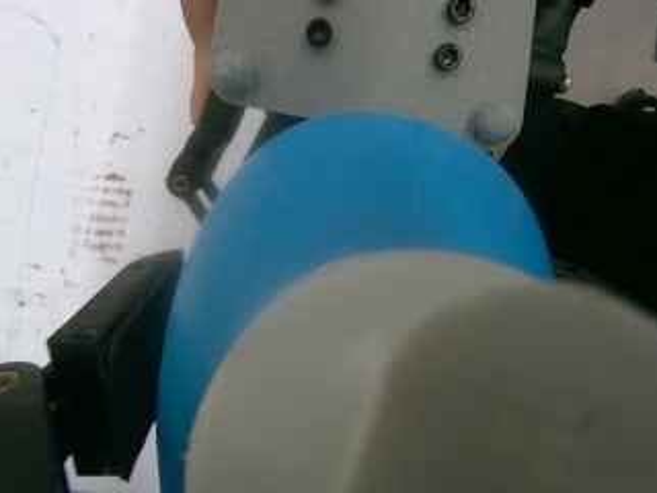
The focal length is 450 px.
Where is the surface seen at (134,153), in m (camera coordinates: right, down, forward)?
(-0.157, -0.076, 0.351)

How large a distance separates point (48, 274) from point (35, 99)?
14.2 cm

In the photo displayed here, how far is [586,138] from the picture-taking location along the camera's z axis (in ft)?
1.509

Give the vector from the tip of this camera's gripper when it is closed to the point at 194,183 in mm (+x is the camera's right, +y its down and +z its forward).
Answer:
(-47, -28, 30)

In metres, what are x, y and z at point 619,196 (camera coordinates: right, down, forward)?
(0.267, -0.046, 0.425)

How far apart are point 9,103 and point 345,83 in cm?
35.2

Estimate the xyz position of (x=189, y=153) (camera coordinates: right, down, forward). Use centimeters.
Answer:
(-4.4, -2.9, 13.7)

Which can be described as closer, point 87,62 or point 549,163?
point 87,62

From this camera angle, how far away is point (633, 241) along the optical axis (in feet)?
1.315

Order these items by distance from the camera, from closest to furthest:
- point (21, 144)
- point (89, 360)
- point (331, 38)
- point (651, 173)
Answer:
point (89, 360) < point (331, 38) < point (21, 144) < point (651, 173)

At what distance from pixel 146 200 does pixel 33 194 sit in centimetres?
9.1

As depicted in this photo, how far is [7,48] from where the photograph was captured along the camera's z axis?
1.125ft

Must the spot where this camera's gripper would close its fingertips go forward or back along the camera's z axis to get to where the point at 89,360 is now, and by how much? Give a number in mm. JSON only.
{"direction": "back", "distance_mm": 40}

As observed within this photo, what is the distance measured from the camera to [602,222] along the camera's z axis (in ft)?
1.401

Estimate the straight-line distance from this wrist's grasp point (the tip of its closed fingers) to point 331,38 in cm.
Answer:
6.2

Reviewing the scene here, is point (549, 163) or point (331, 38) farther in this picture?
point (549, 163)

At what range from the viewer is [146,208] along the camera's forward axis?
0.352 m

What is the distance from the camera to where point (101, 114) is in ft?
1.146

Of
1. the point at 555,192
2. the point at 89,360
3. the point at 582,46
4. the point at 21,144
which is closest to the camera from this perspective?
the point at 89,360

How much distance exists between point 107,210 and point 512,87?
324 millimetres

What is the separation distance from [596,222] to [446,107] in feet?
1.252

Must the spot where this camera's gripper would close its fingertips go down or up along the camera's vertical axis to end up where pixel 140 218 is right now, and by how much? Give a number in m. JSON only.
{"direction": "up", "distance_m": 0.030}

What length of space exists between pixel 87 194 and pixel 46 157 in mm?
45

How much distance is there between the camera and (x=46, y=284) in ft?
1.127

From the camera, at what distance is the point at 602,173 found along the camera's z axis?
1.453 feet

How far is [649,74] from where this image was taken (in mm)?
1122

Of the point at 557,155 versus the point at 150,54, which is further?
the point at 557,155
